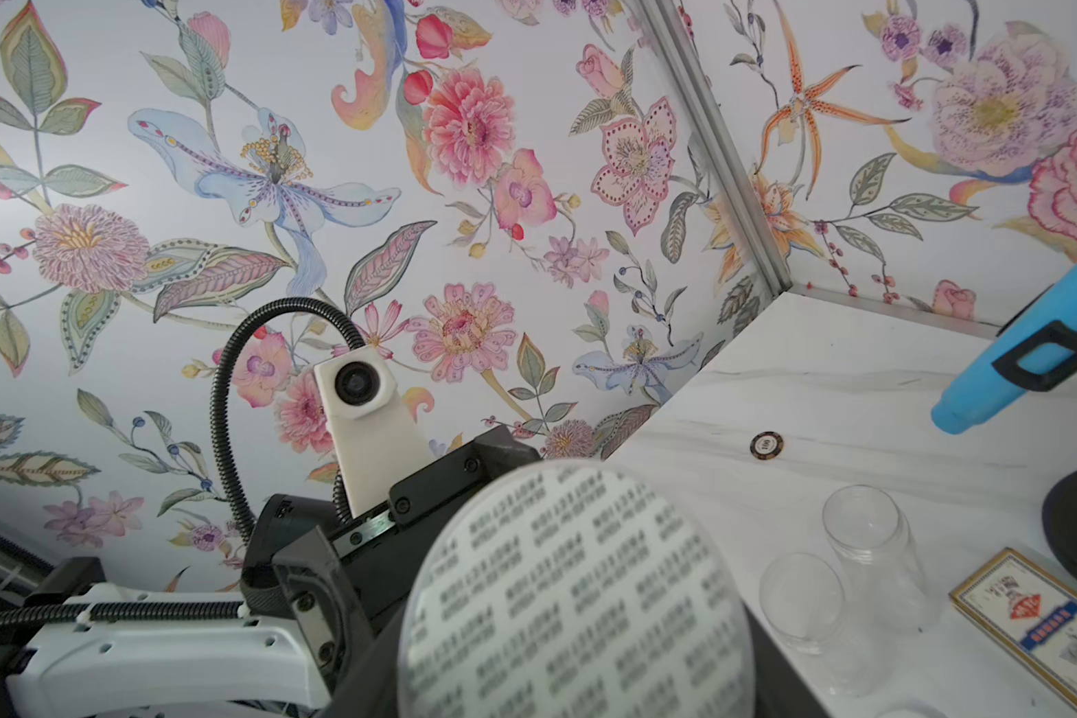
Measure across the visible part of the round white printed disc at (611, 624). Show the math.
Real size ≈ 5.0 cm
Edges: (403, 624), (747, 624)
Apparent size = 747 - 403 = 344 px
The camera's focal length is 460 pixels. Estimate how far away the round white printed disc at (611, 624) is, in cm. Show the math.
Depth = focal length · real size / apparent size = 460 · 5.0 / 344 = 6.7 cm
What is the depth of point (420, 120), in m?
0.591
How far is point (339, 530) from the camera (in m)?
0.226
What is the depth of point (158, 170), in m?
0.516
